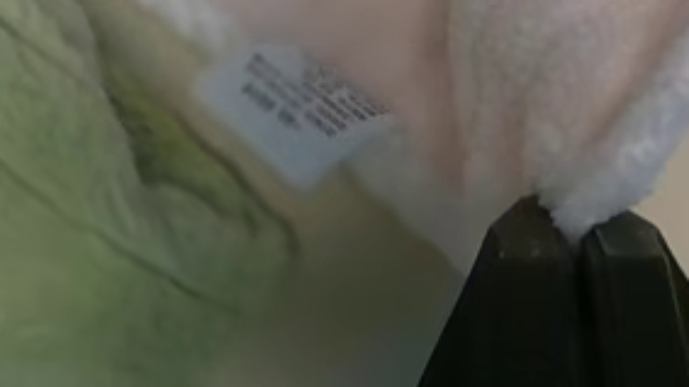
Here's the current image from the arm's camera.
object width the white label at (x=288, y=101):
1.9 cm
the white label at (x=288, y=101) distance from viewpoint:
16.8 cm
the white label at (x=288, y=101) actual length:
2.7 cm
